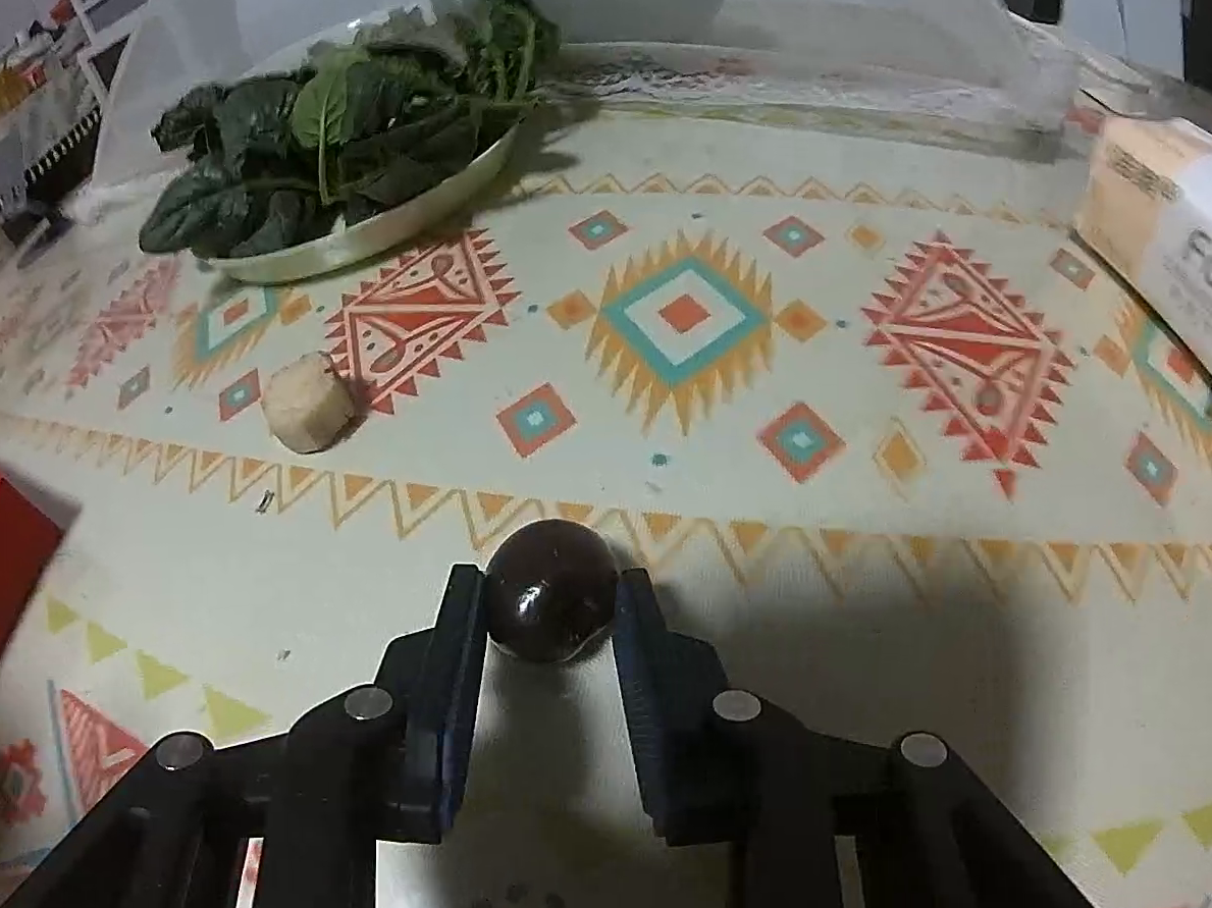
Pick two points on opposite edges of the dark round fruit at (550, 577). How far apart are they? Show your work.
Physical size ≈ 2.8 cm
Edge pixels: (550, 520), (550, 661)
Size in the image = 661 − 520 = 141 px
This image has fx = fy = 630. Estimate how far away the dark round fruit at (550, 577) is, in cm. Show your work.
Depth = focal length × physical size ÷ size in the image = 630 × 2.8 ÷ 141 = 12.5 cm
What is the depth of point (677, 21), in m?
0.245
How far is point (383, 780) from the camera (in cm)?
7.0
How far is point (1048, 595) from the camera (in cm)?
10.5
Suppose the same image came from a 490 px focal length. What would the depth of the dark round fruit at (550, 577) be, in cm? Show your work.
Depth = focal length × physical size ÷ size in the image = 490 × 2.8 ÷ 141 = 9.7 cm
